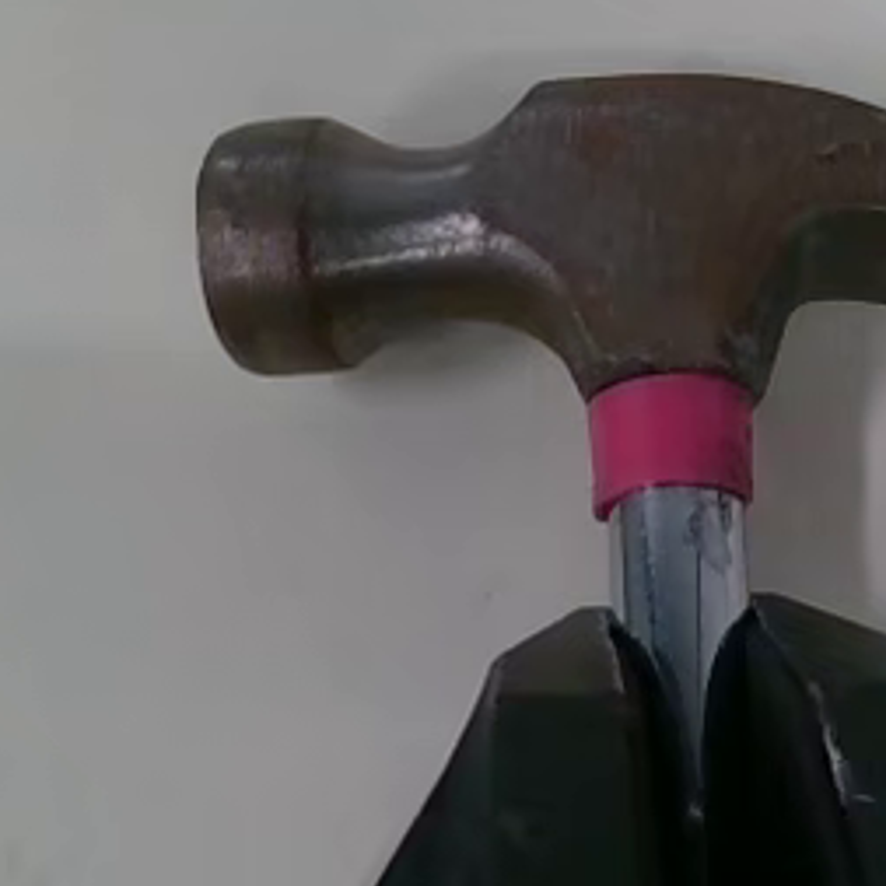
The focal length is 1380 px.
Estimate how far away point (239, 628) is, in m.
0.11
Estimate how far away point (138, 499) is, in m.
0.11
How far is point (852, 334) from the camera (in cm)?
10.7
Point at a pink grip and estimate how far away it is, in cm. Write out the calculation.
Pixel: (670, 428)
Opposite edges: (594, 448), (752, 439)
Size in pixels = √((752 − 594)² + (448 − 439)²) = 158 px
True size ≈ 1.1 cm
Depth = focal length × true size ÷ size in pixels = 1380 × 1.1 ÷ 158 = 9.6 cm
